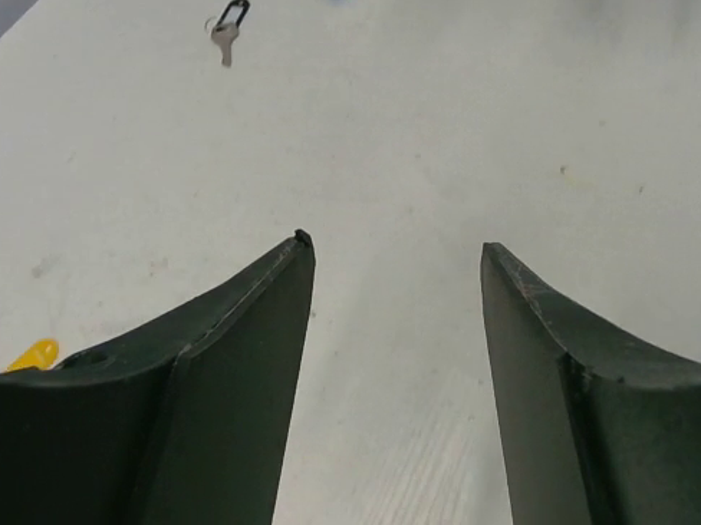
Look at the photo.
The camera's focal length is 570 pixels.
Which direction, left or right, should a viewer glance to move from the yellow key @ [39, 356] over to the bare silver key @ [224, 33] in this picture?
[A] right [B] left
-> [A]
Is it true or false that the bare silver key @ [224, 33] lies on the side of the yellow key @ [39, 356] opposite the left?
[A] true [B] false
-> [A]
